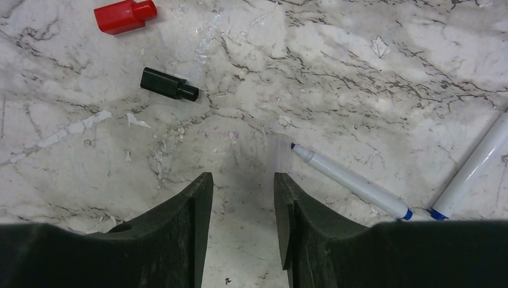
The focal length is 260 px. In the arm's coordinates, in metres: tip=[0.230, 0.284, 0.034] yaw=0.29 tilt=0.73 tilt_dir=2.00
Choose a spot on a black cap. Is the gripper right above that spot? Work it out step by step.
Black cap: pixel (161, 83)
Spot straight below the gripper: (249, 169)
Gap right in the image ≈ -0.050 m
Gap up in the image ≈ 0.054 m
Image right, in the arm's axes = (cos(yaw), sin(yaw)) = (cos(0.29), sin(0.29)) = (0.958, 0.286)
Image up, in the arm's axes = (-sin(yaw), cos(yaw)) = (-0.286, 0.958)
Move = gap right × image right + gap up × image up = -0.050 × (0.958, 0.286) + 0.054 × (-0.286, 0.958) = (-0.063, 0.037) m
New position = tip + move = (0.230, 0.284) + (-0.063, 0.037) = (0.167, 0.321) m
Distance to move = √((-0.063)² + 0.037²) = 0.073 m
Lined up (within 0.02 m)? 0.073 ≥ 0.02, so no
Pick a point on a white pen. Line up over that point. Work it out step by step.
White pen: pixel (371, 192)
Spot straight below the gripper: (249, 169)
Gap right in the image ≈ 0.077 m
Gap up in the image ≈ -0.012 m
Image right, in the arm's axes = (cos(yaw), sin(yaw)) = (cos(0.29), sin(0.29)) = (0.958, 0.286)
Image up, in the arm's axes = (-sin(yaw), cos(yaw)) = (-0.286, 0.958)
Move = gap right × image right + gap up × image up = 0.077 × (0.958, 0.286) + (-0.012) × (-0.286, 0.958) = (0.077, 0.011) m
New position = tip + move = (0.230, 0.284) + (0.077, 0.011) = (0.307, 0.295) m
Distance to move = √(0.077² + 0.011²) = 0.078 m
Lined up already (within 0.02 m)? 0.078 ≥ 0.02, so no
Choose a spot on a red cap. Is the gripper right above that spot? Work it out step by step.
Red cap: pixel (120, 17)
Spot straight below the gripper: (249, 169)
Gap right in the image ≈ -0.072 m
Gap up in the image ≈ 0.091 m
Image right, in the arm's axes = (cos(yaw), sin(yaw)) = (cos(0.29), sin(0.29)) = (0.958, 0.286)
Image up, in the arm's axes = (-sin(yaw), cos(yaw)) = (-0.286, 0.958)
Move = gap right × image right + gap up × image up = -0.072 × (0.958, 0.286) + 0.091 × (-0.286, 0.958) = (-0.095, 0.067) m
New position = tip + move = (0.230, 0.284) + (-0.095, 0.067) = (0.135, 0.351) m
Distance to move = √((-0.095)² + 0.067²) = 0.116 m
Lined up (within 0.02 m)? 0.116 ≥ 0.02, so no
